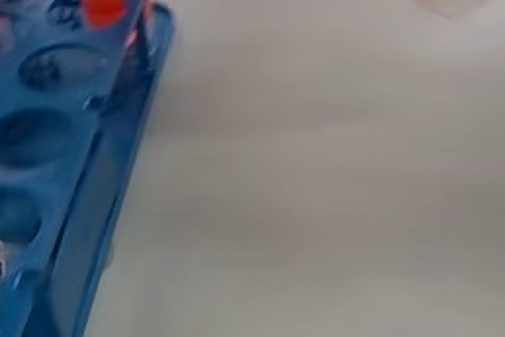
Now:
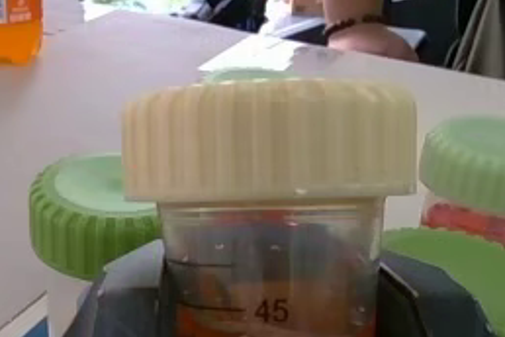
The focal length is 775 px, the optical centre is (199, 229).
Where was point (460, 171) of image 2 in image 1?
out of view
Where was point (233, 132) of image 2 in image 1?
out of view
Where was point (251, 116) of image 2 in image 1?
out of view
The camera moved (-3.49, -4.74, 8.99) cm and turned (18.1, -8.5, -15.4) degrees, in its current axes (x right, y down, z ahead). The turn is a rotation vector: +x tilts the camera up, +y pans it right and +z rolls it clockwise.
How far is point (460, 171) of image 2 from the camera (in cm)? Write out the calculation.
Same point in image 1: out of view, so can't triangulate
Depth ≈ 19.2 cm
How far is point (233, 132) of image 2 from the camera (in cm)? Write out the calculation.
Same point in image 1: out of view, so can't triangulate
Depth ≈ 7.5 cm
